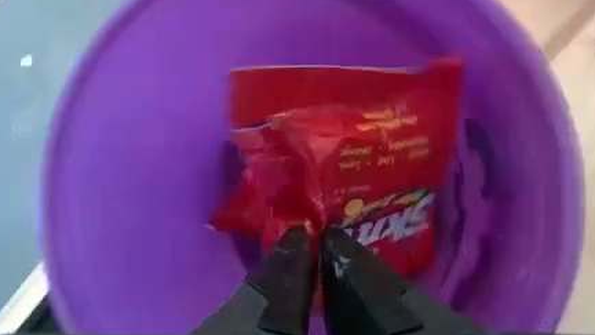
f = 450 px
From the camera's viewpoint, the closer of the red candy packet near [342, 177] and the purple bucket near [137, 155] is the red candy packet.
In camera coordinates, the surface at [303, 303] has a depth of 6.8 centimeters.
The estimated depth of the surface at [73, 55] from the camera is 130.9 centimeters.
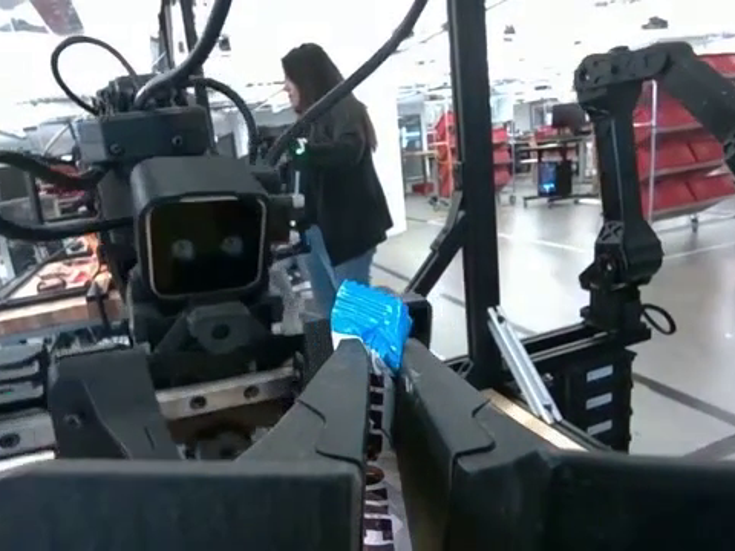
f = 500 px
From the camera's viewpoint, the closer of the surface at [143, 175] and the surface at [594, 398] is the surface at [143, 175].
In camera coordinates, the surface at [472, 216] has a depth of 61.8 centimeters.
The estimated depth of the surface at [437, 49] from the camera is 473.5 centimeters.
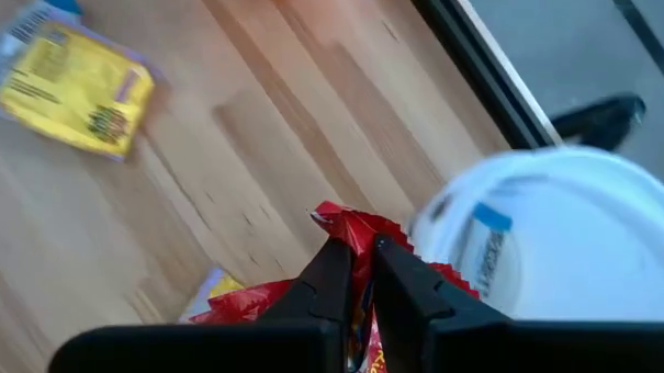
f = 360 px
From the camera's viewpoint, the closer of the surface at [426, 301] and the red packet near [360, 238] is the surface at [426, 301].
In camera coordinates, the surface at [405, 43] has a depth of 28.6 centimeters.
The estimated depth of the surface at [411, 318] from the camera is 6.7 centimeters.
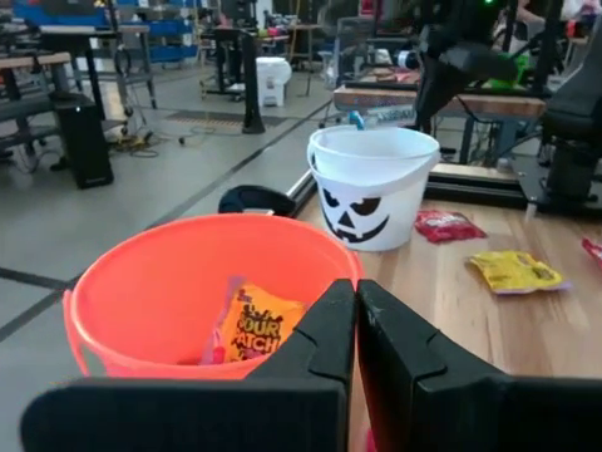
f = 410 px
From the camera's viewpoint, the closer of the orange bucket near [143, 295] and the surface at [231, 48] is the orange bucket near [143, 295].
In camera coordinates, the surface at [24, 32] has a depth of 331.2 centimeters.
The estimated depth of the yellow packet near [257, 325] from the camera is 27.4 centimeters.
